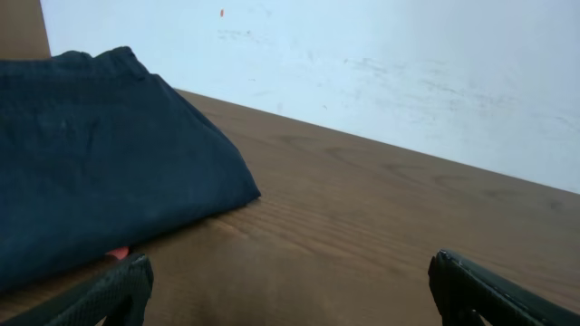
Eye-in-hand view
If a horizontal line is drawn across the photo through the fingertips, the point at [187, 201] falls above it.
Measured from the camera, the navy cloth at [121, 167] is 26.0 cm away.
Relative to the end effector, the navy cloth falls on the left.
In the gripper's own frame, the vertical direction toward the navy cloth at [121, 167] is down.
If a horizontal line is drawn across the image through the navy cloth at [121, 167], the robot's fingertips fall below it.
